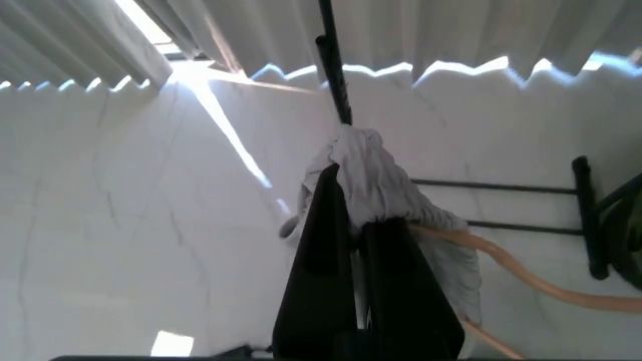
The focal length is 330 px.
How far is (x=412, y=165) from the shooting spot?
1243 millimetres

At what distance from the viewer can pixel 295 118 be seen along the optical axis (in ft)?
4.780

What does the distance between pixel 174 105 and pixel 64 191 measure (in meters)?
0.666

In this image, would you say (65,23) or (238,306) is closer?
(238,306)

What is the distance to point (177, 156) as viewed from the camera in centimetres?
150.6

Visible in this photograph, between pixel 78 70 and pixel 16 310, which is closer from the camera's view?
pixel 16 310

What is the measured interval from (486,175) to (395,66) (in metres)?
0.612

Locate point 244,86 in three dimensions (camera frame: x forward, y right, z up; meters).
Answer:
(1.604, -0.375, 0.476)

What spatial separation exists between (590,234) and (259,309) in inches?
42.97

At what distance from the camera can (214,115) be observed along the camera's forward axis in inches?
61.52

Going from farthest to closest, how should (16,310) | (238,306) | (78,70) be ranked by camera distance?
(78,70) > (16,310) > (238,306)

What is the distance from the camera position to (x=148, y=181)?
4.858 ft

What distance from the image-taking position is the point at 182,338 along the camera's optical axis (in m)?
1.128

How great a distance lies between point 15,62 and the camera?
70.00 inches

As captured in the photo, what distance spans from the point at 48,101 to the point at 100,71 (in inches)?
17.75

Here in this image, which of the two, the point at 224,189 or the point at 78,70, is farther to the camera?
the point at 78,70

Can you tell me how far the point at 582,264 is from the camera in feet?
3.239

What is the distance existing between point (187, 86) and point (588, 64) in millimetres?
1786

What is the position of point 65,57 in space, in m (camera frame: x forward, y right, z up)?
(1.663, -1.326, 0.653)

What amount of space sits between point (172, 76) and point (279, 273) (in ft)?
4.089

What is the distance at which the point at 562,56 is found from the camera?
3.950 ft

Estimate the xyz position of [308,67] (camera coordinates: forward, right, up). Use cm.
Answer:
(151.6, -5.4, 53.9)

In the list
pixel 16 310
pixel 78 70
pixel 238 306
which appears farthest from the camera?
pixel 78 70
